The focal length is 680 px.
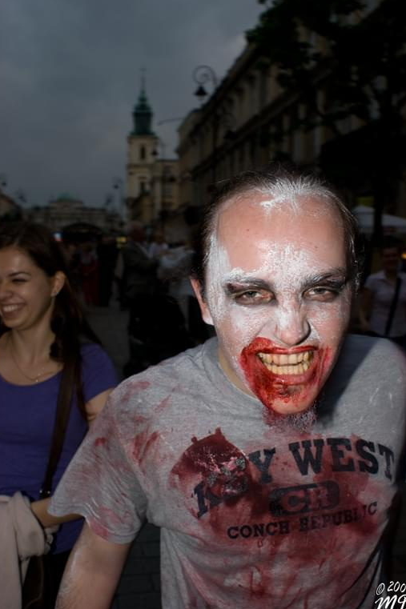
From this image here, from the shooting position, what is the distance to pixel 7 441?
2345 mm

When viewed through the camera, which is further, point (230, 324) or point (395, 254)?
point (395, 254)

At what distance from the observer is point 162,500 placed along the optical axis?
1449mm

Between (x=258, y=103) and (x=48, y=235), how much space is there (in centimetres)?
4081

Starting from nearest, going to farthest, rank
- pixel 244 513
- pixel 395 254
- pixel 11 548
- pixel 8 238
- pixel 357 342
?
1. pixel 244 513
2. pixel 357 342
3. pixel 11 548
4. pixel 8 238
5. pixel 395 254

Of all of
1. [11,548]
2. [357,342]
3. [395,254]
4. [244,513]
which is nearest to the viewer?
[244,513]

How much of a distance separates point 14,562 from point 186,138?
69791mm

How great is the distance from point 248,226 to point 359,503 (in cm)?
65

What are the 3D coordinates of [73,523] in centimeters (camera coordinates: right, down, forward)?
(-44, 74, 229)

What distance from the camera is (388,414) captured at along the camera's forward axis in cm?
157

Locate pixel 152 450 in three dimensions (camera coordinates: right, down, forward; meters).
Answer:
(-0.11, 0.31, 1.46)

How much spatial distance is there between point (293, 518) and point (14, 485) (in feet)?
3.92

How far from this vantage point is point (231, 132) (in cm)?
1951

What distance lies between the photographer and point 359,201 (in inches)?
618

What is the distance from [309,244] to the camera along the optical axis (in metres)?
1.38

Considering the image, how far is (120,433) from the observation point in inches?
59.1

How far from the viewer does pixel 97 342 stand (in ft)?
8.71

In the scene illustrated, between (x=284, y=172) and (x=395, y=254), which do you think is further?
(x=395, y=254)

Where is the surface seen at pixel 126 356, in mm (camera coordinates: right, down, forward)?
(-1114, 754, 9841)

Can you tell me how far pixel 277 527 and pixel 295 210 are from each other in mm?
669

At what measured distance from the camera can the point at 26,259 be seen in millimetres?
2622

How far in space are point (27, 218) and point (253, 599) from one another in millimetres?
2010

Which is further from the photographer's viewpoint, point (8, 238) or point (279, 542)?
point (8, 238)
